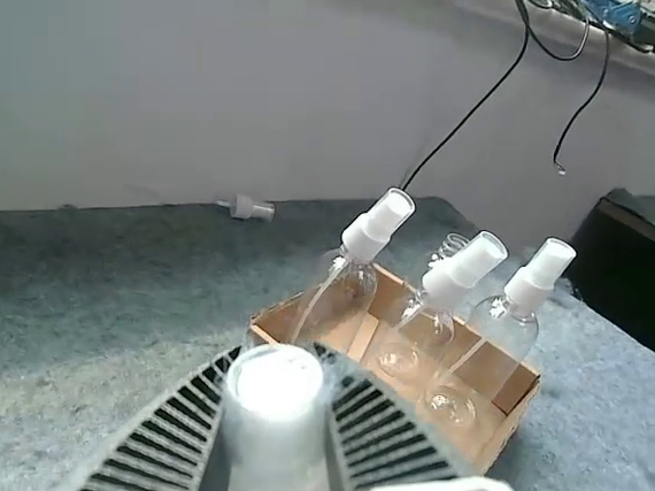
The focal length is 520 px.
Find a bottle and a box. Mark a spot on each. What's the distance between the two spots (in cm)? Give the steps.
Bottle: at (339, 296), depth ≈ 30.8 cm
Box: at (479, 445), depth ≈ 34.9 cm
Difference across the image ≈ 14.1 cm
Depth difference = 34.9 - 30.8 = 4.1 cm
Total distance = √(difference across the image² + depth difference²) = √(14.1² + 4.1²) = 14.7 cm
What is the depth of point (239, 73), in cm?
44.9
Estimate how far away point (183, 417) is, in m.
0.103
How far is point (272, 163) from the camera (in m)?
0.535
